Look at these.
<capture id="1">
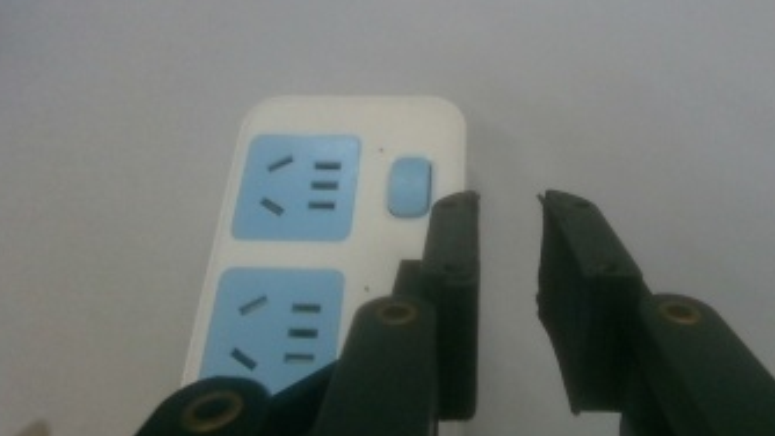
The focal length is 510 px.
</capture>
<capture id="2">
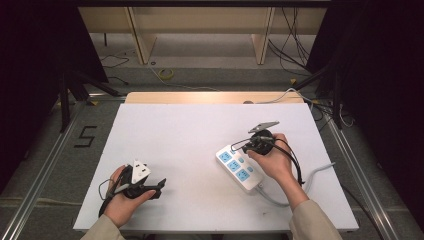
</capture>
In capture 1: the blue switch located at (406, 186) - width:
12 mm.
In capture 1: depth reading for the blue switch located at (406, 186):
138 mm.
